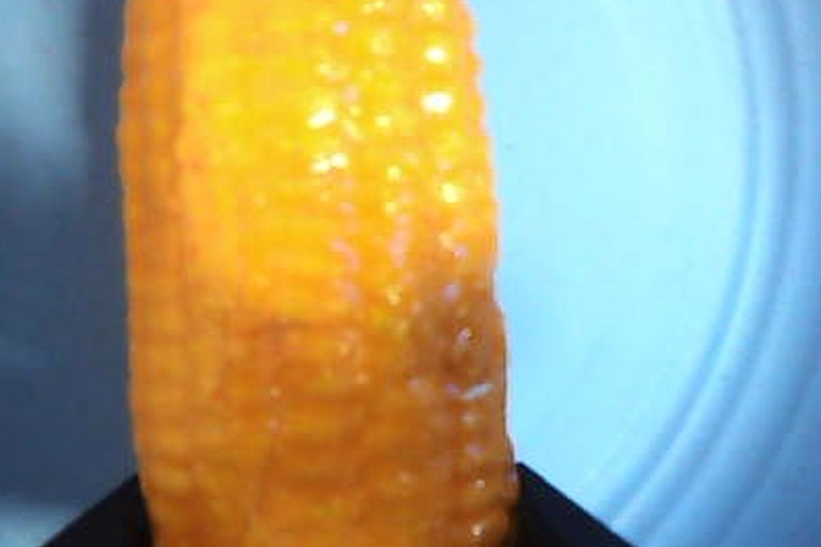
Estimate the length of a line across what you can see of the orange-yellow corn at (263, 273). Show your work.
Actual size: about 4.2 cm
Edges: (129, 283), (493, 257)
Size in pixels = sqrt((493 - 129)^2 + (283 - 257)^2) = 365 px
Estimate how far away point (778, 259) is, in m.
0.183
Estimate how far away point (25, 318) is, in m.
0.133
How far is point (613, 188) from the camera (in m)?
0.179
